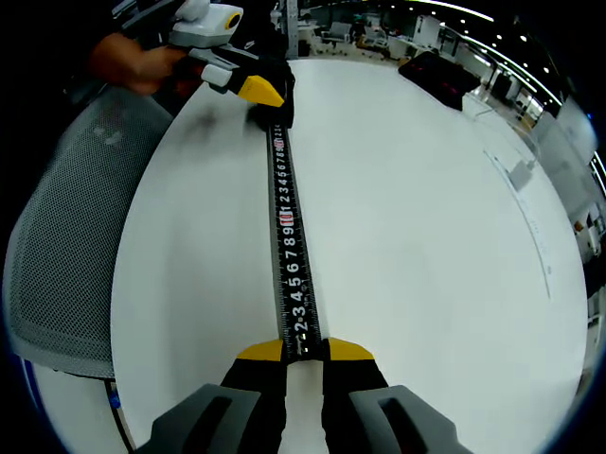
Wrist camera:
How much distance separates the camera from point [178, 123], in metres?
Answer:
0.247 metres.
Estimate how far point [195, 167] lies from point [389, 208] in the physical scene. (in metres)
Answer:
0.209 metres.
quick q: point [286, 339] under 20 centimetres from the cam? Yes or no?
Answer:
Yes.
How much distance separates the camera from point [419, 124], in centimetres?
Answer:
23.1 centimetres.
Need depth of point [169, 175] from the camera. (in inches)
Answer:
7.5 inches.
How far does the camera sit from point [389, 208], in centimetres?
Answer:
16.6 centimetres.
